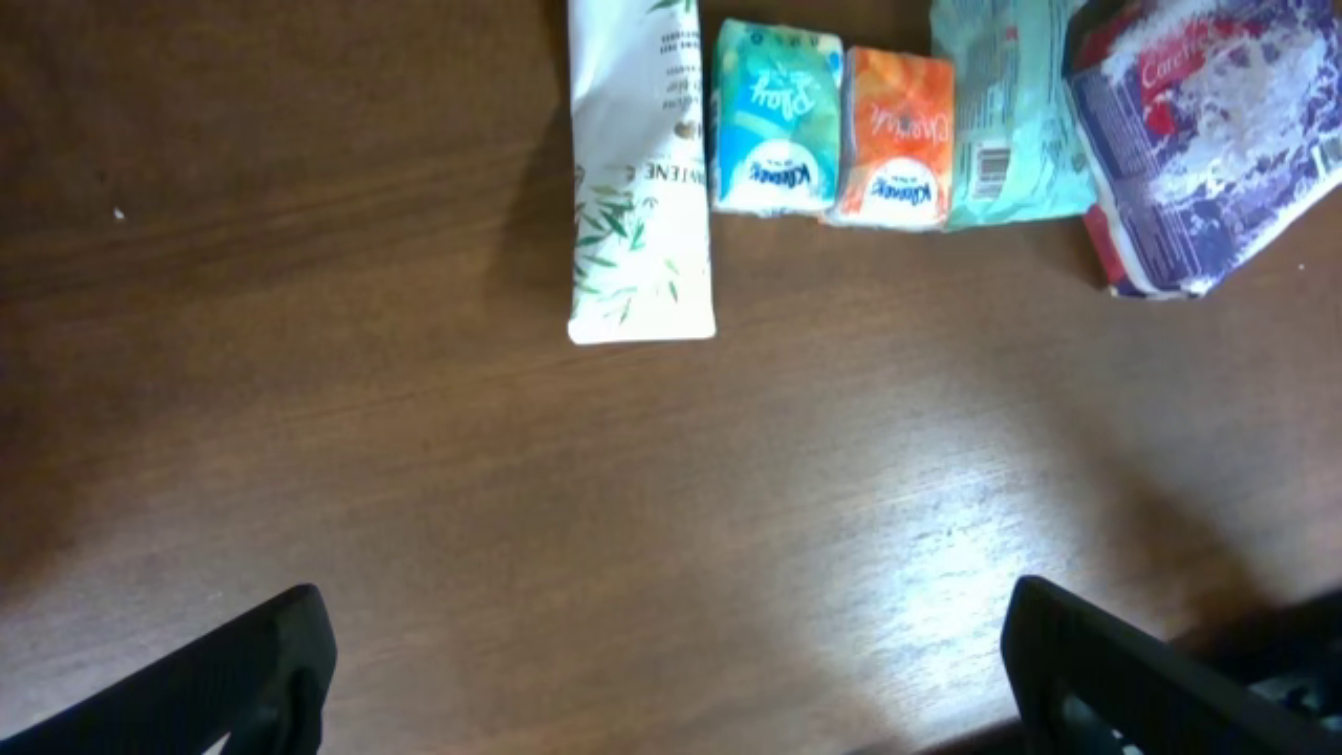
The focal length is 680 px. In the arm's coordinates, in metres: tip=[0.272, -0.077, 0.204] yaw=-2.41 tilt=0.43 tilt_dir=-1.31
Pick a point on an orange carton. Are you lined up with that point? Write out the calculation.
Orange carton: pixel (896, 84)
Going straight down, the gripper lands at: (573, 418)
Gap right in the image ≈ 0.137 m
Gap up in the image ≈ 0.148 m
Image right, in the arm's axes = (cos(yaw), sin(yaw)) = (cos(-2.41), sin(-2.41)) = (-0.744, -0.668)
Image up, in the arm's axes = (-sin(yaw), cos(yaw)) = (0.668, -0.744)
Move = gap right × image right + gap up × image up = 0.137 × (-0.744, -0.668) + 0.148 × (0.668, -0.744) = (-0.003, -0.202) m
Target = tip + move = (0.272, -0.077) + (-0.003, -0.202) = (0.269, -0.279) m
Length of the move = √((-0.003)² + (-0.202)²) = 0.202 m
Lined up (within 0.02 m)? 0.202 ≥ 0.02, so no
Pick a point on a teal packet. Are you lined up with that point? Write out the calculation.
Teal packet: pixel (1022, 181)
Going straight down, the gripper lands at: (573, 418)
Gap right in the image ≈ 0.199 m
Gap up in the image ≈ 0.110 m
Image right, in the arm's axes = (cos(yaw), sin(yaw)) = (cos(-2.41), sin(-2.41)) = (-0.744, -0.668)
Image up, in the arm's axes = (-sin(yaw), cos(yaw)) = (0.668, -0.744)
Move = gap right × image right + gap up × image up = 0.199 × (-0.744, -0.668) + 0.110 × (0.668, -0.744) = (-0.075, -0.215) m
Target = tip + move = (0.272, -0.077) + (-0.075, -0.215) = (0.197, -0.292) m
Length of the move = √((-0.075)² + (-0.215)²) = 0.228 m
Lined up (within 0.02 m)? 0.228 ≥ 0.02, so no
